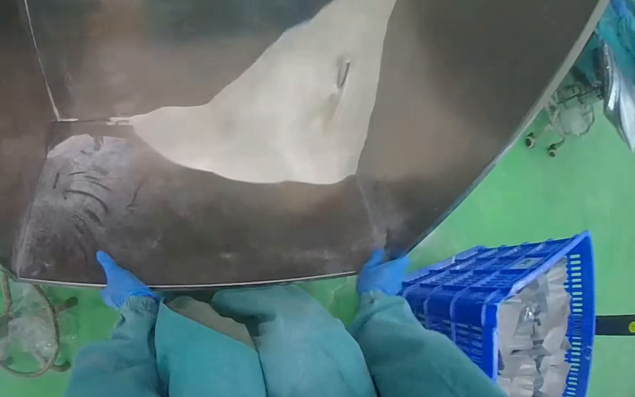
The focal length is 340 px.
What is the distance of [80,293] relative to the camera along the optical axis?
2.136ft

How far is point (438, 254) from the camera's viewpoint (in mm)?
1170

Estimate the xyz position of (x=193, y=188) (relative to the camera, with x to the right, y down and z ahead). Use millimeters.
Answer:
(-245, -16, 641)

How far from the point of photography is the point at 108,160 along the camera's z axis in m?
0.607

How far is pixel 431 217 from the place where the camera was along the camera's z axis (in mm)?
576

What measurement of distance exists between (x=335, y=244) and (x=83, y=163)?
0.546m

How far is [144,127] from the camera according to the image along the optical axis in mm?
689

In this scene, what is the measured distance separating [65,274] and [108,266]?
8.6 cm

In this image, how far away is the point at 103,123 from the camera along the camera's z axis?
662 mm

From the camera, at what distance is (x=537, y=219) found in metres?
1.399

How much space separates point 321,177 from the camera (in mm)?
744

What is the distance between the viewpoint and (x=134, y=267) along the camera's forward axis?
19.97 inches

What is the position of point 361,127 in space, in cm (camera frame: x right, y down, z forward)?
(9.5, -14.9, 70.3)

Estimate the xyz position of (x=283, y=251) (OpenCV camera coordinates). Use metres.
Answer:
(-0.061, 0.098, 0.618)
